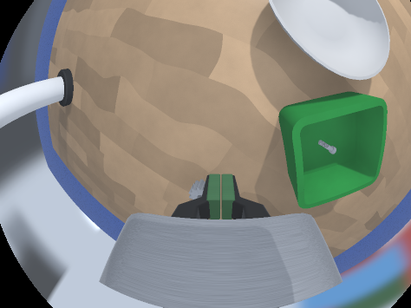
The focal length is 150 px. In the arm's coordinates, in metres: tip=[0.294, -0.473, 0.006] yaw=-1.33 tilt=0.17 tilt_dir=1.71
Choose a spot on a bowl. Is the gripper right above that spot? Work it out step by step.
Bowl: pixel (326, 28)
Where the gripper would land: (229, 152)
Gap right in the picture: about 0.108 m
Gap up in the picture: about 0.162 m
Picture right, in the arm's axes = (cos(yaw), sin(yaw)) = (cos(-1.33), sin(-1.33)) = (0.238, -0.971)
Picture up, in the arm's axes = (-sin(yaw), cos(yaw)) = (0.971, 0.238)
Move = gap right * picture right + gap up * picture up = 0.108 * (0.238, -0.971) + 0.162 * (0.971, 0.238) = (0.183, -0.066) m
New position = tip + move = (0.294, -0.473) + (0.183, -0.066) = (0.477, -0.539) m
Length of the move = sqrt(0.183^2 + (-0.066)^2) = 0.195 m
Lined up (within 0.02 m)? 0.195 >= 0.02, so no
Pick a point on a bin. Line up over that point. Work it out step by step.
Bin: pixel (339, 133)
Where the gripper would land: (229, 152)
Gap right in the picture: about 0.140 m
Gap up in the picture: about 0.039 m
Picture right, in the arm's axes = (cos(yaw), sin(yaw)) = (cos(-1.33), sin(-1.33)) = (0.238, -0.971)
Picture up, in the arm's axes = (-sin(yaw), cos(yaw)) = (0.971, 0.238)
Move = gap right * picture right + gap up * picture up = 0.140 * (0.238, -0.971) + 0.039 * (0.971, 0.238) = (0.071, -0.127) m
New position = tip + move = (0.294, -0.473) + (0.071, -0.127) = (0.365, -0.600) m
Length of the move = sqrt(0.071^2 + (-0.127)^2) = 0.145 m
Lined up before the move (within 0.02 m)? 0.145 >= 0.02, so no
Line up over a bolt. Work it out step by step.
Bolt: pixel (330, 147)
Where the gripper would land: (229, 152)
Gap right in the picture: about 0.127 m
Gap up in the picture: about 0.020 m
Picture right, in the arm's axes = (cos(yaw), sin(yaw)) = (cos(-1.33), sin(-1.33)) = (0.238, -0.971)
Picture up, in the arm's axes = (-sin(yaw), cos(yaw)) = (0.971, 0.238)
Move = gap right * picture right + gap up * picture up = 0.127 * (0.238, -0.971) + 0.020 * (0.971, 0.238) = (0.050, -0.119) m
New position = tip + move = (0.294, -0.473) + (0.050, -0.119) = (0.344, -0.592) m
Length of the move = sqrt(0.050^2 + (-0.119)^2) = 0.129 m
Lined up before the move (within 0.02 m)? 0.129 >= 0.02, so no
